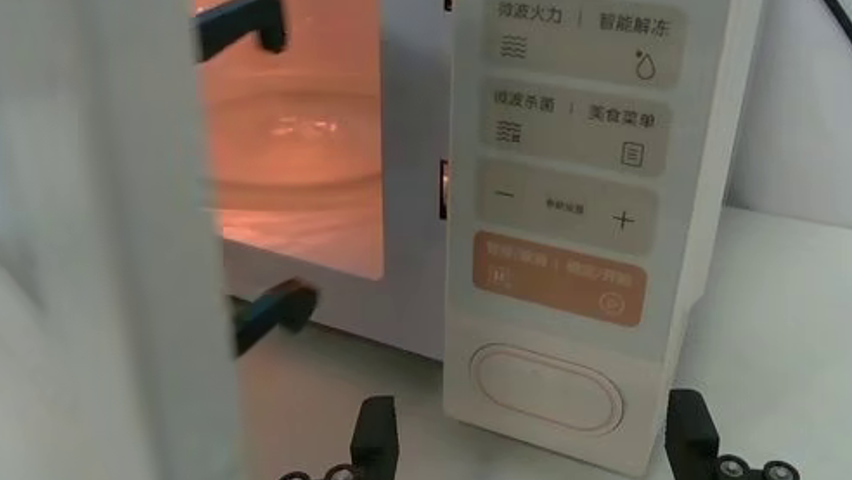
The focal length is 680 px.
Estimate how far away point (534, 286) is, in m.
0.229
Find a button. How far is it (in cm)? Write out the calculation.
Position in the image: (532, 383)
Opposite edges: (472, 365), (622, 412)
Size in the image = √((622 − 472)² + (412 − 365)²) = 157 px
Physical size ≈ 5.6 cm
Depth = focal length × physical size / size in the image = 680 × 5.6 / 157 = 24.3 cm
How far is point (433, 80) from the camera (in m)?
0.217
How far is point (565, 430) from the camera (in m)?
0.249
